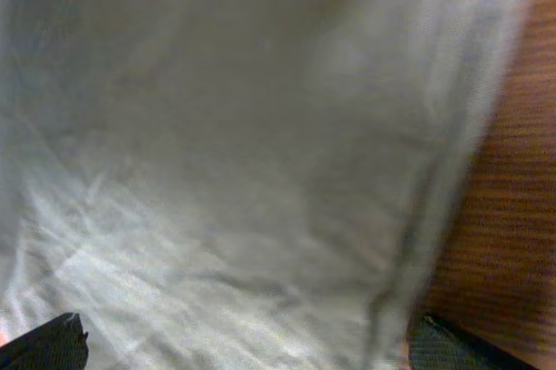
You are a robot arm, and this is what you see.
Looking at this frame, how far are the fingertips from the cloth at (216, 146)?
From the fingertips, the distance to the cloth at (216, 146) comes to 6.4 cm.
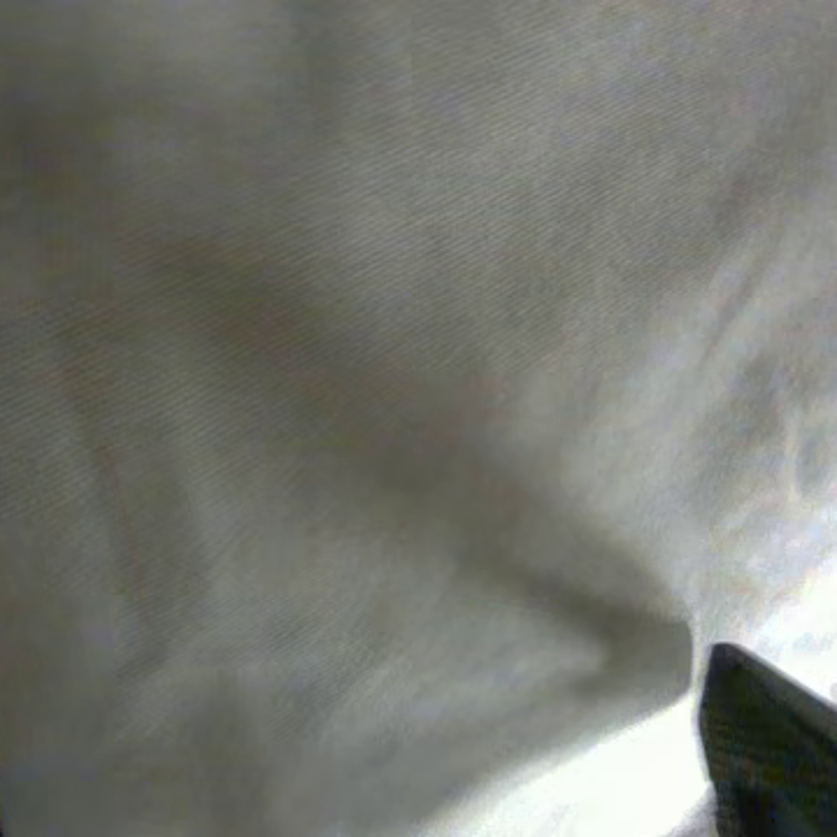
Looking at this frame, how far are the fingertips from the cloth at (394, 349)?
From the fingertips, the distance to the cloth at (394, 349) comes to 4.4 cm.
